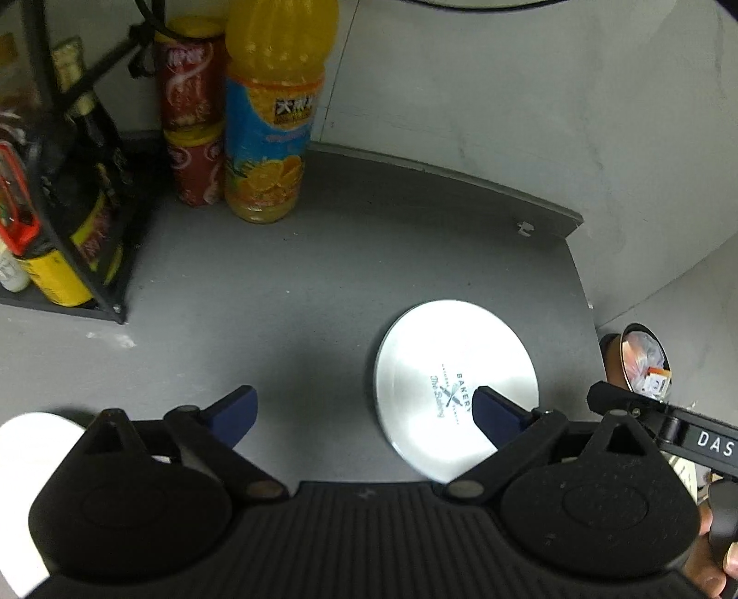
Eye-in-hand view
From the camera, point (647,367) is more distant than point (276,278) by 27 centimetres.
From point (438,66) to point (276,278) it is 26 centimetres.
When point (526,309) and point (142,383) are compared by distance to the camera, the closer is point (142,383).
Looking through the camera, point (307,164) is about 36 centimetres away.
